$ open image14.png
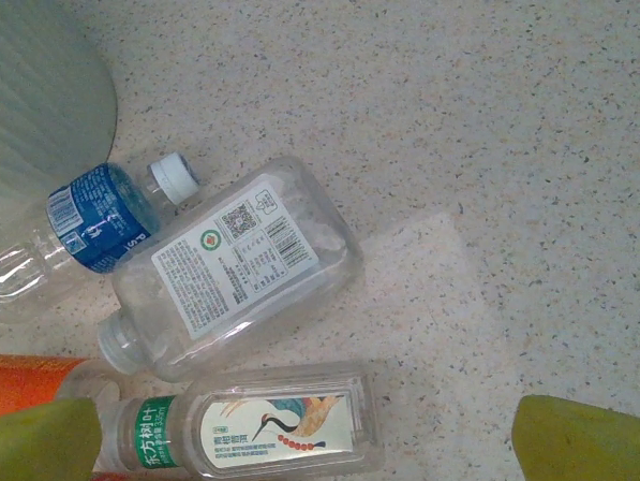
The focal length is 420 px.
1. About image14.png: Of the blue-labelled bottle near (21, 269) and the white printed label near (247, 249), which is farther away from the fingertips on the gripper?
the blue-labelled bottle
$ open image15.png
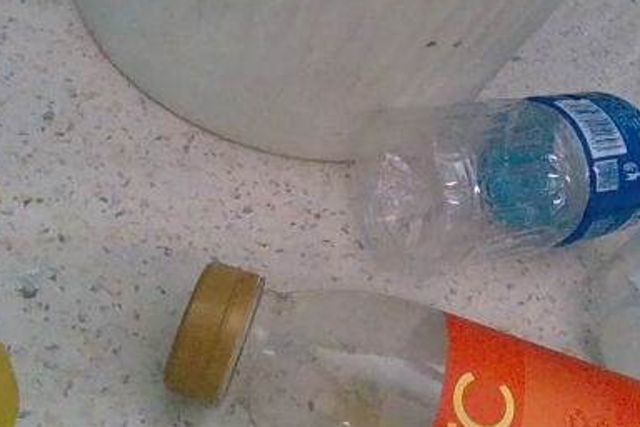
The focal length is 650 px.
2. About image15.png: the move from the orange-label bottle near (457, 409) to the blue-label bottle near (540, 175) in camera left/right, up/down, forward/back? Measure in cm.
right by 5 cm, up by 6 cm and forward by 7 cm
